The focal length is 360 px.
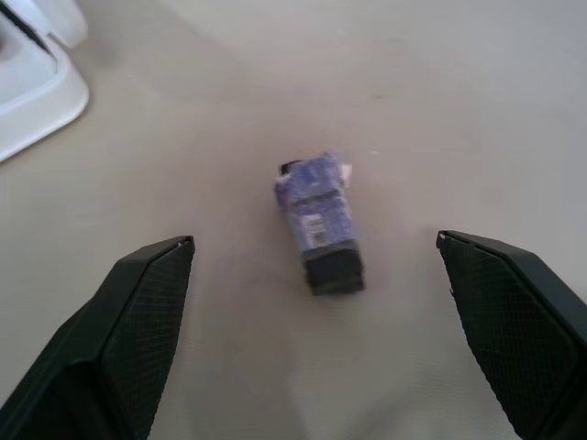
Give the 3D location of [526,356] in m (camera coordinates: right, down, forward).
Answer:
(0.044, 0.025, 0.065)

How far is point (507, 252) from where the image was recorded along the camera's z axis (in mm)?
74

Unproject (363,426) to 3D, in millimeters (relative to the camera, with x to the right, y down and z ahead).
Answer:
(18, 48, 82)

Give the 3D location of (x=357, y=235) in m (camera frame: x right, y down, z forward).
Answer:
(0.020, 0.005, 0.106)

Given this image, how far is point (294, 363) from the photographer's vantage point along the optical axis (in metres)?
0.090

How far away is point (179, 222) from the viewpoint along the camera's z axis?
10.5 centimetres

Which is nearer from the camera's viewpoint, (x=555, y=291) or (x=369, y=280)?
(x=555, y=291)

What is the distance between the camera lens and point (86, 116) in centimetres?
13.2

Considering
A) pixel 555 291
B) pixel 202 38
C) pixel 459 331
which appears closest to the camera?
pixel 555 291

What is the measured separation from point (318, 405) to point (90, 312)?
0.182 feet

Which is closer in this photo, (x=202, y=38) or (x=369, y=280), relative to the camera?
(x=369, y=280)

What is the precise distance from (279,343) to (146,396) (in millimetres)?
35

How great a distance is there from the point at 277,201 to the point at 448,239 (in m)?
0.047

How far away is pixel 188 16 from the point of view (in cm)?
15.5

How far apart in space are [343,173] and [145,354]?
72mm

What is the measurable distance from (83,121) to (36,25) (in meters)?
0.037

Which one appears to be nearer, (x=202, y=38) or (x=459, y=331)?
(x=459, y=331)

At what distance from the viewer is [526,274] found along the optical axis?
6.7cm

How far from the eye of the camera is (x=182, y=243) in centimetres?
9.1

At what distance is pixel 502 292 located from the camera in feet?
0.234

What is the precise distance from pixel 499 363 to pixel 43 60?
171 millimetres

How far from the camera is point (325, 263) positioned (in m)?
0.091

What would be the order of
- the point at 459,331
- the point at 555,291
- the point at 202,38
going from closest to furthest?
the point at 555,291, the point at 459,331, the point at 202,38
